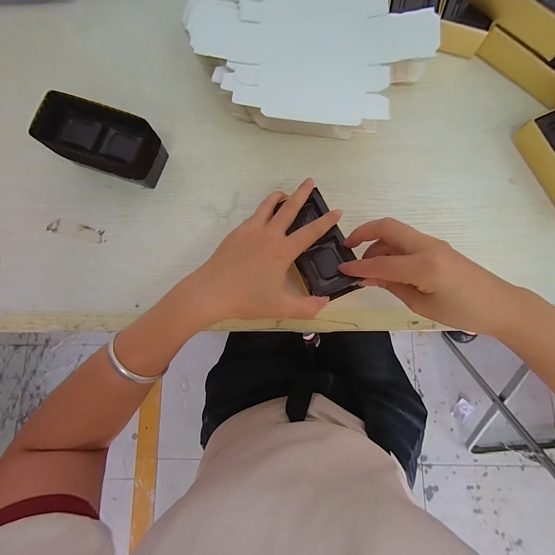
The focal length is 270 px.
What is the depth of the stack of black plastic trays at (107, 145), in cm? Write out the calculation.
Opposite edges: (35, 114), (167, 159)
Physical size ≈ 15.5 cm
Size in pixels = √((167 - 35)² + (159 - 114)²) = 139 px
Depth = focal length · physical size / size in pixels = 270 · 15.5 / 139 = 30.1 cm
